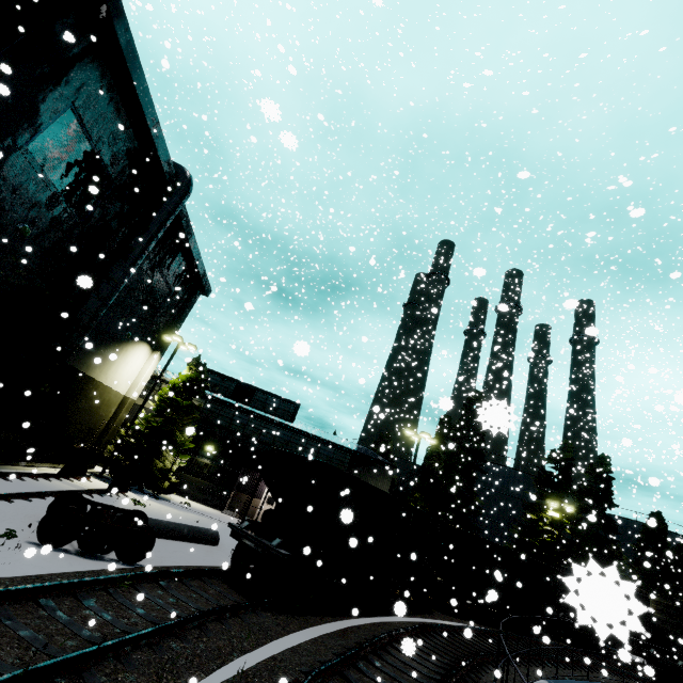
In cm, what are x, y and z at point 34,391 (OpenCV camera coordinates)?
(-1449, 234, 1612)

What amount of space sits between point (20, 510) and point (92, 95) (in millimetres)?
14963

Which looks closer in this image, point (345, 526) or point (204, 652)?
point (204, 652)

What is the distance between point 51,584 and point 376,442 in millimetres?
45844

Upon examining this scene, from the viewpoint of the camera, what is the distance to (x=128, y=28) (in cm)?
1241

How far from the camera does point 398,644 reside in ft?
36.7

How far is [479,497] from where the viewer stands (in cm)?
3912

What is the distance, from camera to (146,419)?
22891mm

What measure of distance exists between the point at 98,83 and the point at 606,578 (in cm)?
1916

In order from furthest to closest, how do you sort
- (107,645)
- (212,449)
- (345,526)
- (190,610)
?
(212,449), (345,526), (190,610), (107,645)

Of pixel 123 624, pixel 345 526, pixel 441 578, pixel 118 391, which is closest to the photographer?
pixel 123 624

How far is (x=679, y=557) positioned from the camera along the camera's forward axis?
36938 mm

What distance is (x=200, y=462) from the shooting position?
2703 centimetres

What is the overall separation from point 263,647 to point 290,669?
1073 millimetres

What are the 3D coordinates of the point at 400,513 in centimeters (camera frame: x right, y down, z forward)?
(268, 779, 1544)

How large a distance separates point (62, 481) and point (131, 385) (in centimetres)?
958

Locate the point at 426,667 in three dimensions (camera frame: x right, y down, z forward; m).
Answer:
(2.50, 9.62, 10.08)

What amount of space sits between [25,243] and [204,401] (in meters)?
18.1

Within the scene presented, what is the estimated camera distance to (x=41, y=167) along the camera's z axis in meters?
12.4

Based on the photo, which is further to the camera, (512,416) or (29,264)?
(29,264)

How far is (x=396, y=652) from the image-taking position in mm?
10414

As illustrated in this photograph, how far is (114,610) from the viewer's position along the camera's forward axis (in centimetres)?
689

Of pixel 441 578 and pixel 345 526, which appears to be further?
pixel 441 578
